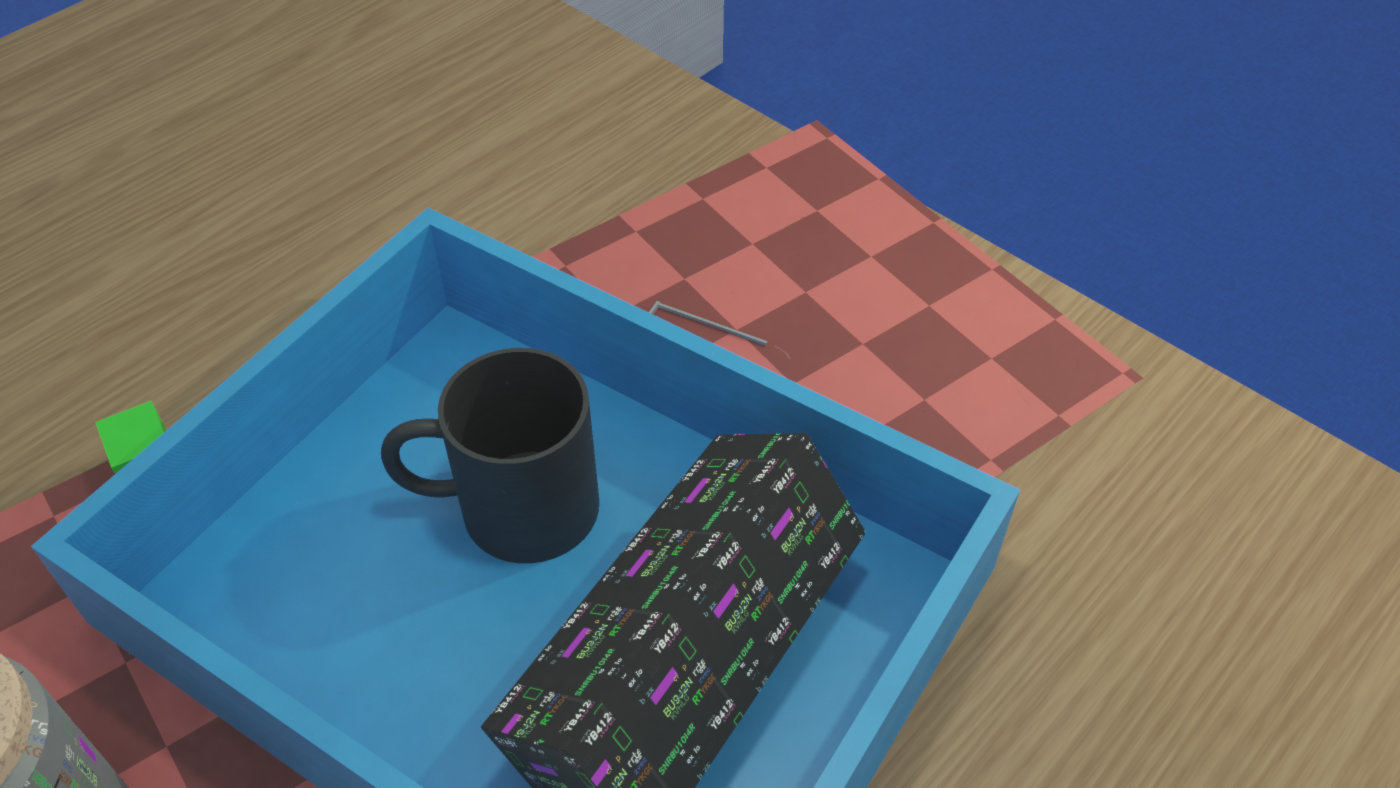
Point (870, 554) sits 71 centimetres from the camera.
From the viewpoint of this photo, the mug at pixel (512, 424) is 73 centimetres away.
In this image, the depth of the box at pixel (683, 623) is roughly 58 centimetres.
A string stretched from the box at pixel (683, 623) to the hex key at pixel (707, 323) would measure 29 centimetres.
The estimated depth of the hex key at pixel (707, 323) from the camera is 83 centimetres.
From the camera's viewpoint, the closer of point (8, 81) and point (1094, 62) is point (8, 81).
